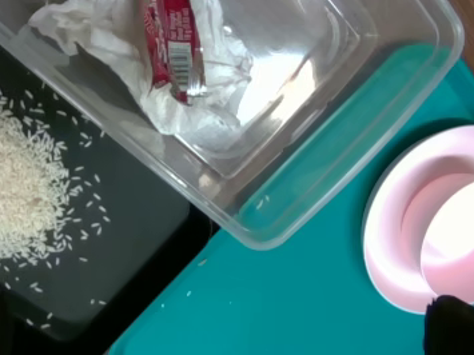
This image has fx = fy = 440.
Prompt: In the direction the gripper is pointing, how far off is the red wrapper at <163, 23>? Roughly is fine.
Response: 8 inches

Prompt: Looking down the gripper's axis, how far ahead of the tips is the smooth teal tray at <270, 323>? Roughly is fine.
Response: 9 inches

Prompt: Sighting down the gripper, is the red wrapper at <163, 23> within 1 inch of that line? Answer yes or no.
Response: No

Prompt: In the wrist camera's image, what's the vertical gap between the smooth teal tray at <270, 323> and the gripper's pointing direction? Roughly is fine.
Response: 10 inches down

